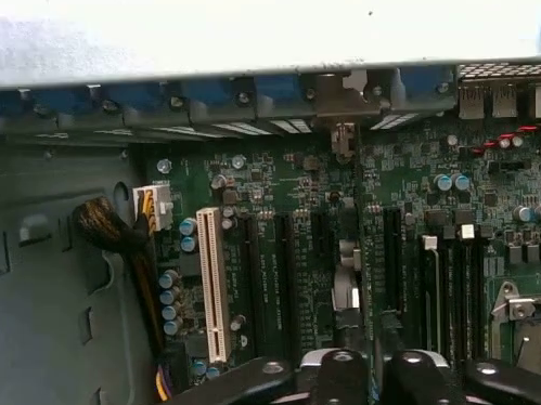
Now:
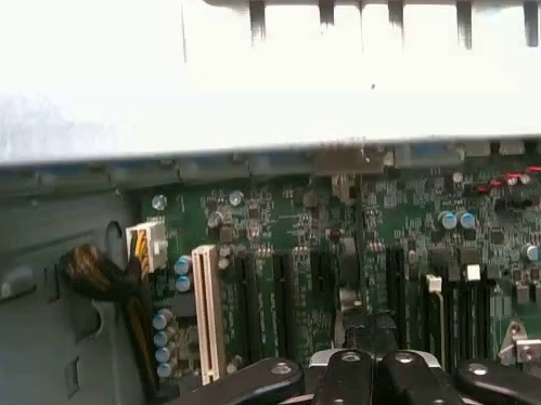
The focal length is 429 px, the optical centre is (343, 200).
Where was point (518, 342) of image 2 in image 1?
[511, 301]
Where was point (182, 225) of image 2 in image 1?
[187, 188]
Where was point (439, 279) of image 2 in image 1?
[435, 238]
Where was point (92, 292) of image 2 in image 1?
[103, 242]
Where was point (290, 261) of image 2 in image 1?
[290, 223]
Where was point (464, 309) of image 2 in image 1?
[459, 267]
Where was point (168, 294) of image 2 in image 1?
[173, 255]
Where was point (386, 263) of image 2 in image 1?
[384, 224]
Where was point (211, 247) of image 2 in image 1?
[215, 209]
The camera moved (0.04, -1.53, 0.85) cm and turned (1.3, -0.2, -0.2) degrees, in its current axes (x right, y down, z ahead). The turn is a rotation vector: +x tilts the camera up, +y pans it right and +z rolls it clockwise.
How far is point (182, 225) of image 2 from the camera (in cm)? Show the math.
Same point in image 1: (187, 188)
Lens distortion: small
Corrected for the turn = (187, 188) rotated by (-1.3, 0.2, 0.2) degrees = (189, 197)
Parallax in y = 197 - 225 = -28 px
Pixels from centre = 197 - 200 = -3 px
Depth = (focal length * move down - pixels from centre * move ahead) / parallax = (429 * (-1.53) - (-3) * 0.85) / (-28) = (-656.37 - (-2.55)) / (-28) = -653.82 / (-28) = 23.4 cm
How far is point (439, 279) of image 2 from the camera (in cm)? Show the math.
Same point in image 1: (435, 238)
Lens distortion: small
Corrected for the turn = (435, 238) rotated by (-1.3, 0.2, 0.2) degrees = (437, 248)
Parallax in y = 248 - 279 = -31 px
Pixels from centre = 248 - 200 = 48 px
Depth = (focal length * move down - pixels from centre * move ahead) / parallax = (429 * (-1.53) - 48 * 0.85) / (-31) = (-656.37 - 40.8) / (-31) = -697.17 / (-31) = 22.5 cm
